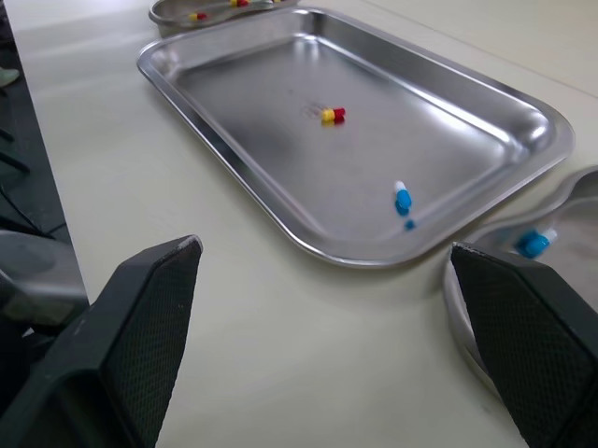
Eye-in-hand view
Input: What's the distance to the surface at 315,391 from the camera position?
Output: 5.9 inches
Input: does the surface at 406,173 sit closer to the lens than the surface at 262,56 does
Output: Yes
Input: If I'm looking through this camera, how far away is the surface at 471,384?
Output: 5.9 inches
